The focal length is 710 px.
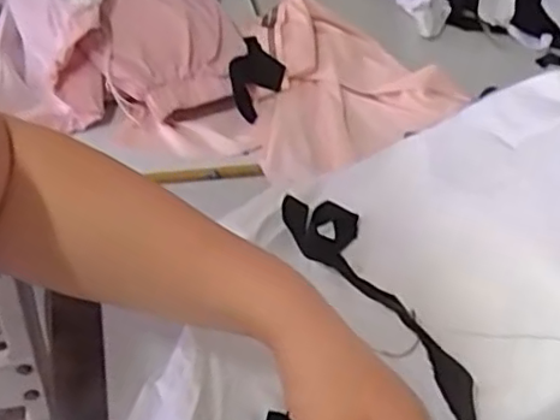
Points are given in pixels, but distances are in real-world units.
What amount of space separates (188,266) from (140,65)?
0.293 metres

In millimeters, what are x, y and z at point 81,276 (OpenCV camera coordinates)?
(-118, 39, 423)

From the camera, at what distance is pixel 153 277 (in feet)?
1.355

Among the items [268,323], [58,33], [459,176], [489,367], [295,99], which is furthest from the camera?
[295,99]

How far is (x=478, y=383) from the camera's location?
0.449 m

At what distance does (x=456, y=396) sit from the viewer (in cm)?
43.3

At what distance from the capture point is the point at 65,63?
0.618m

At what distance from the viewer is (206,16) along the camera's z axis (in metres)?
0.723

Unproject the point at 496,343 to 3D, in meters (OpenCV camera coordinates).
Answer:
(0.141, 0.087, 0.459)

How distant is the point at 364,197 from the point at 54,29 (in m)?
0.308

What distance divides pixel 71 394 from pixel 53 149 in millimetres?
1071

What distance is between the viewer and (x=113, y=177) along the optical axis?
1.417ft

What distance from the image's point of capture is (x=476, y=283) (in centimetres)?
48.6

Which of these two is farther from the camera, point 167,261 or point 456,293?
point 456,293

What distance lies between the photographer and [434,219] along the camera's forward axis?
1.717ft

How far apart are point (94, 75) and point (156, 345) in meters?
0.273

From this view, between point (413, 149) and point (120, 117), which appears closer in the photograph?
point (413, 149)

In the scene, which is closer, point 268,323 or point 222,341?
point 268,323

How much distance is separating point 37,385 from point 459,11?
82.3cm

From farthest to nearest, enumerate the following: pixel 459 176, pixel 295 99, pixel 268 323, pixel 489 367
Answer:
pixel 295 99 > pixel 459 176 > pixel 489 367 > pixel 268 323

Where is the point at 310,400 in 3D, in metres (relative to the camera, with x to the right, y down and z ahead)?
(0.016, 0.100, 0.371)

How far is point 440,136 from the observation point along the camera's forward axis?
52.7cm
